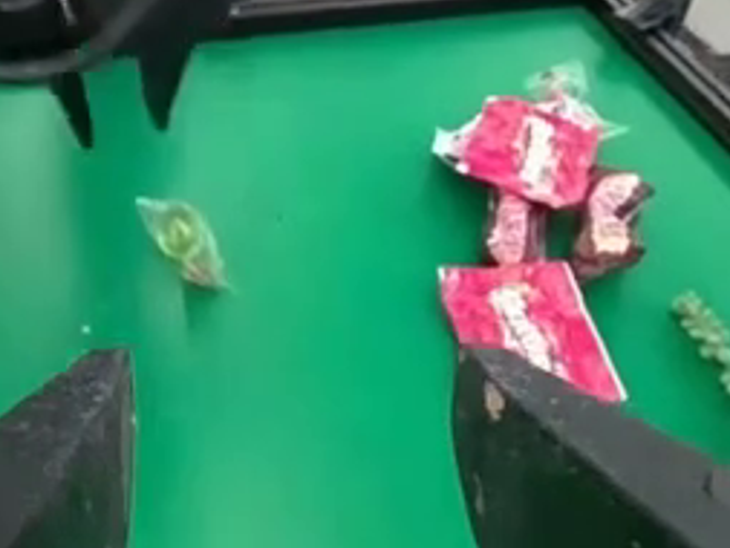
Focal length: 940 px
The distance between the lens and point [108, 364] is 0.098 m.
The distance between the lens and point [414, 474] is 0.430 m.
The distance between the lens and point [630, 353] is 0.503 m.
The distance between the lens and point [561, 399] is 0.096 m.
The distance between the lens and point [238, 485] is 0.410 m.
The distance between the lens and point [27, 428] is 0.079 m.
